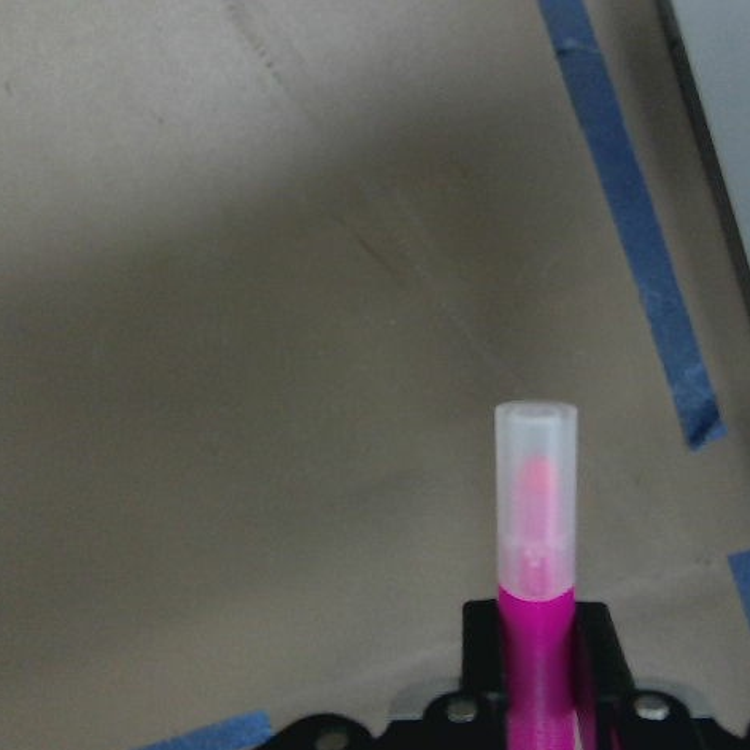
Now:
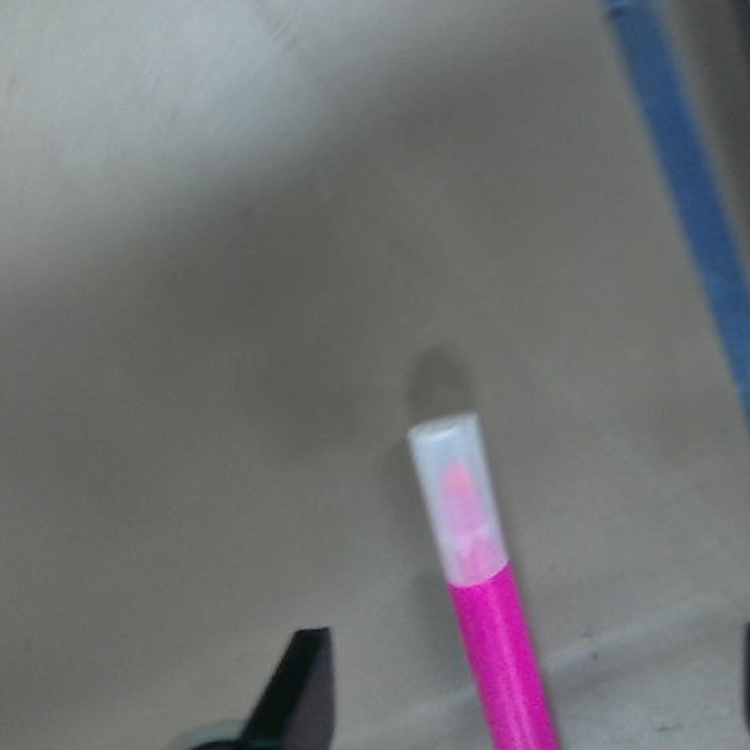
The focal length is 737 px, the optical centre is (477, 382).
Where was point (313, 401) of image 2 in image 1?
[281, 389]
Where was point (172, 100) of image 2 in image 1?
[160, 106]
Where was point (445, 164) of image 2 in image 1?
[410, 176]
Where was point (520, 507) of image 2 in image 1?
[469, 494]
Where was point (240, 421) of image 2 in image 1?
[212, 405]
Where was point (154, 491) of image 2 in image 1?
[128, 468]
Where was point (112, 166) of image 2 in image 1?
[101, 164]
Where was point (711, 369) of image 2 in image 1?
[646, 373]
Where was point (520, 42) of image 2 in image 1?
[482, 69]
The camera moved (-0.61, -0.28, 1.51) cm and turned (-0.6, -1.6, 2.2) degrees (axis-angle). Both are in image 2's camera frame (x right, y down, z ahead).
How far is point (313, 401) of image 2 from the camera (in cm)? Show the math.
Match in image 1: (281, 389)
Lens distortion: small
With the camera's turn undone = (281, 389) rotated by (0.6, 1.6, -2.2) degrees = (303, 388)
Disparity in y = 388 - 401 = -13 px
Pixels from centre = 388 - 382 = 6 px
Depth = (focal length * move down - pixels from centre * move ahead) / disparity = (737 * (-0.28) - 6 * 1.51) / (-13) = (-206.36 - 9.06) / (-13) = -215.42 / (-13) = 16.6 cm
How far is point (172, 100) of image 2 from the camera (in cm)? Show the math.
Match in image 1: (160, 106)
Lens distortion: small
With the camera's turn undone = (160, 106) rotated by (0.6, 1.6, -2.2) degrees = (173, 112)
Disparity in y = 112 - 100 = 12 px
Pixels from centre = 112 - 382 = -270 px
Depth = (focal length * move down - pixels from centre * move ahead) / disparity = (737 * (-0.28) - (-270) * 1.51) / 12 = (-206.36 - (-407.7)) / 12 = 201.34 / 12 = 16.8 cm
